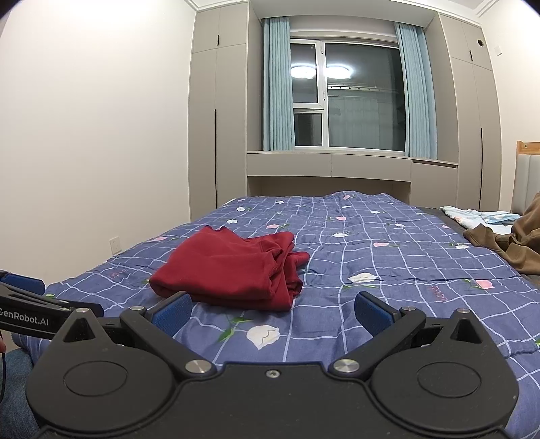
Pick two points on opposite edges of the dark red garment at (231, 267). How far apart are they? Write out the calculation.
True span ≈ 19.7 cm
Opposite edges: (167, 262), (296, 272)
Span in pixels = √((296 - 167)² + (272 - 262)²) = 129 px
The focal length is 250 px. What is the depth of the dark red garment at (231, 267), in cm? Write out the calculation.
Distance from the camera = focal length × true span / span in pixels = 250 × 19.7 / 129 = 38.2 cm
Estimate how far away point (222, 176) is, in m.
2.050
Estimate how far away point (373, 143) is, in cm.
241.9
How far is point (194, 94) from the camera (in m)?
1.905
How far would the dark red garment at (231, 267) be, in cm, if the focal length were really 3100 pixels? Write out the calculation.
Distance from the camera = focal length × true span / span in pixels = 3100 × 19.7 / 129 = 473.4 cm
